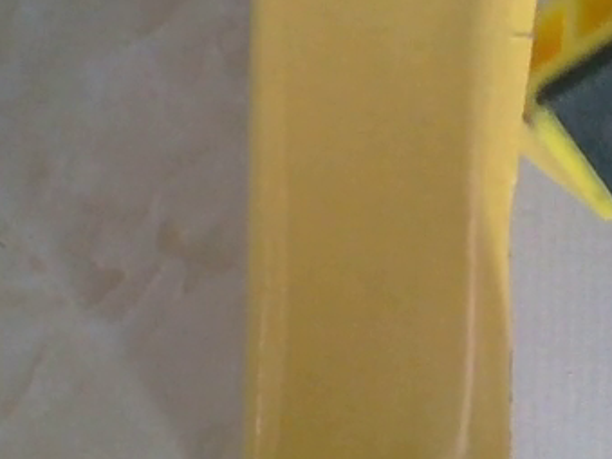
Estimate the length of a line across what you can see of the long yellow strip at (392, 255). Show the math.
Physical size ≈ 2.3 cm
Edges: (251, 252), (506, 259)
Size in pixels = sqrt((506 - 251)^2 + (259 - 252)^2) = 255 px
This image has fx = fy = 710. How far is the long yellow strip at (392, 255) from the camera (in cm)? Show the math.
Distance = focal length * physical size / size in pixels = 710 * 2.3 / 255 = 6.4 cm
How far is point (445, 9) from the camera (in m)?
0.06
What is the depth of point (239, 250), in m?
0.19
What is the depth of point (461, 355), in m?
0.06
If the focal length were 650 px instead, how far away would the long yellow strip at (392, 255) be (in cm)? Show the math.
Distance = focal length * physical size / size in pixels = 650 * 2.3 / 255 = 5.9 cm
